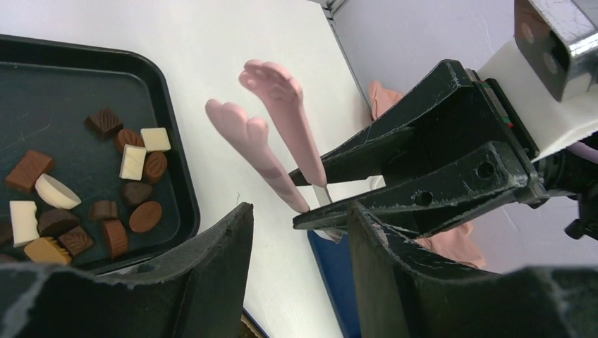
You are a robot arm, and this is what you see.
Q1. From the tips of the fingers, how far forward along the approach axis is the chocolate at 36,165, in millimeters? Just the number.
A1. 96

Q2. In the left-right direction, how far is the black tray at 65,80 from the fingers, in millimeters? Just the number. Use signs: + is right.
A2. -252

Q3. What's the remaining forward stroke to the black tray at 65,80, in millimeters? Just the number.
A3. 200

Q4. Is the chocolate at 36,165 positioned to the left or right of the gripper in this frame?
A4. left

